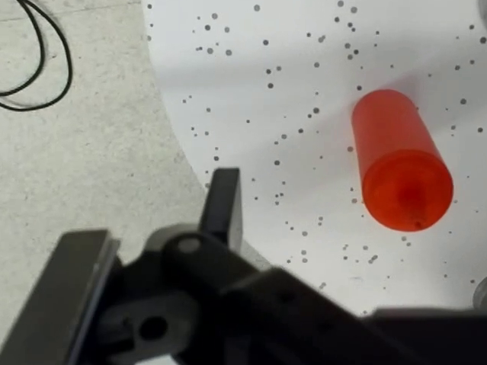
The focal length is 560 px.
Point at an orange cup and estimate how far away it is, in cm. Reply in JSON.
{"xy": [407, 180], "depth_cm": 20.3}
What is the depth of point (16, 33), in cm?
85.2
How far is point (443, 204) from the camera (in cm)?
20.3
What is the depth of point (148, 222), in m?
0.966
